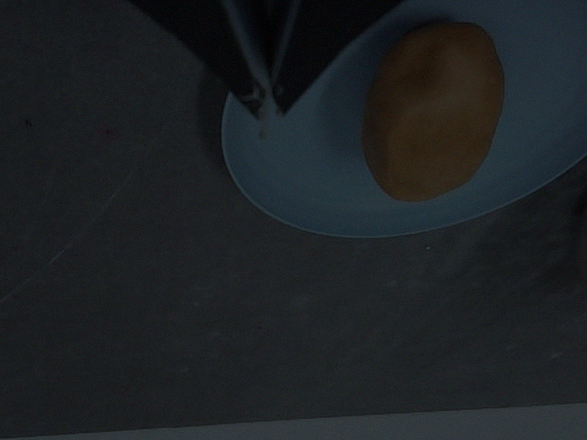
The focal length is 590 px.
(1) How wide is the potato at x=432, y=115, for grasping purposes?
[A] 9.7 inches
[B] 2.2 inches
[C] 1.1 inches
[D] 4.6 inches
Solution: B
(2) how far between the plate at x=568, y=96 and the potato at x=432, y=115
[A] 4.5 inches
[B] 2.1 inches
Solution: A
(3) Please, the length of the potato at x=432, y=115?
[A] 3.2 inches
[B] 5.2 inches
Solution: A
